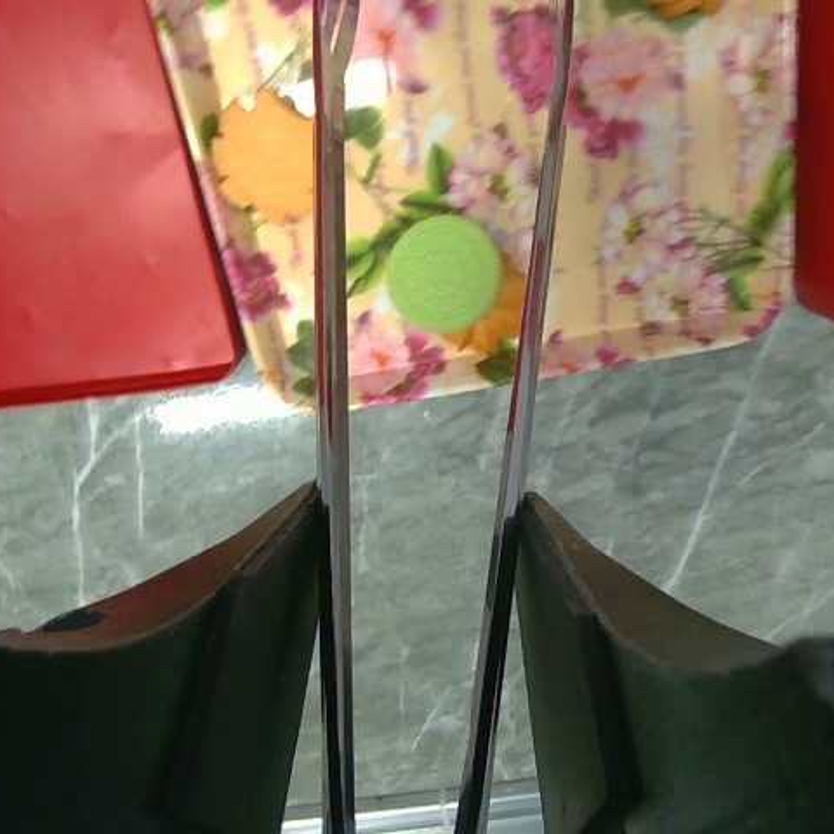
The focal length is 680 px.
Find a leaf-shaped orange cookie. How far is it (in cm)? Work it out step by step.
Pixel: (264, 143)
Edges: (263, 91), (263, 216)
Size in pixels = 216 - 91 = 125 px
True size ~ 4.2 cm
Distance from the camera = focal length * true size / size in pixels = 680 * 4.2 / 125 = 22.8 cm
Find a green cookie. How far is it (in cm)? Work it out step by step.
Pixel: (445, 264)
Edges: (443, 216), (443, 332)
Size in pixels = 332 - 216 = 116 px
True size ~ 4.4 cm
Distance from the camera = focal length * true size / size in pixels = 680 * 4.4 / 116 = 25.8 cm
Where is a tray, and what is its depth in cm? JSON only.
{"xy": [673, 238], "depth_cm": 26.9}
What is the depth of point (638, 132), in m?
0.25
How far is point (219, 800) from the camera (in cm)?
8.2
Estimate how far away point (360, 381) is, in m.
0.28
